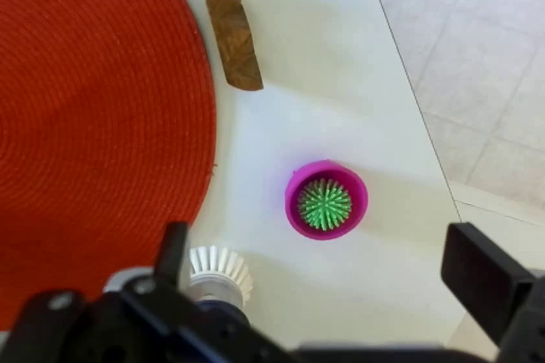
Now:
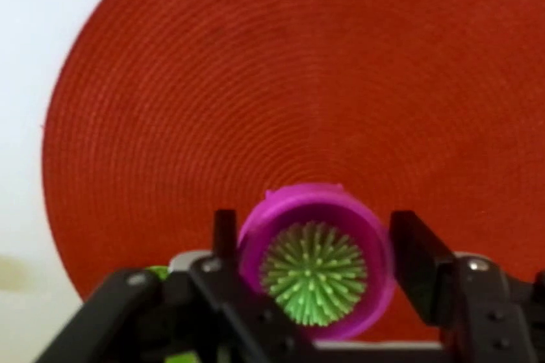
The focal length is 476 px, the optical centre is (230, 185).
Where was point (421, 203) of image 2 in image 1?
[48, 133]
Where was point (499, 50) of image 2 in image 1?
[109, 7]
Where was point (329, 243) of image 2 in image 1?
out of view
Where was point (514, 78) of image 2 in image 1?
[122, 35]
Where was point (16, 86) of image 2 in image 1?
out of view
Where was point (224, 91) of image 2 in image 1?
out of view
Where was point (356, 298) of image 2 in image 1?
moved
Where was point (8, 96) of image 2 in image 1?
out of view
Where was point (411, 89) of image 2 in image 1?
[34, 25]
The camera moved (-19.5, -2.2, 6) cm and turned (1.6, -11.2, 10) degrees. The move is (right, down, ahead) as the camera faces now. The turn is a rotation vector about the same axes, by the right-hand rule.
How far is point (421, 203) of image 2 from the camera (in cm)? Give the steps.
In image 1: (48, 133)
Lens distortion: small
Without the rotation = (48, 133) rotated by (-1.6, 11.2, -10) degrees = (144, 172)
Disparity in x = 144 - 421 = -277 px
Pixels from centre = 144 - 230 = -86 px
Depth = (focal length * move right - pixels from centre * move ahead) / disparity = (476 * (-19.5) - (-86) * 6) / (-277) = (-9282 - (-516)) / (-277) = -8766 / (-277) = 31.6 cm
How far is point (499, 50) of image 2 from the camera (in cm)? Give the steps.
In image 1: (109, 7)
Lens distortion: small
Without the rotation = (109, 7) rotated by (-1.6, 11.2, -10) degrees = (178, 43)
Disparity in x = 178 - 499 = -321 px
Pixels from centre = 178 - 230 = -52 px
Depth = (focal length * move right - pixels from centre * move ahead) / disparity = (476 * (-19.5) - (-52) * 6) / (-321) = (-9282 - (-312)) / (-321) = -8970 / (-321) = 27.9 cm
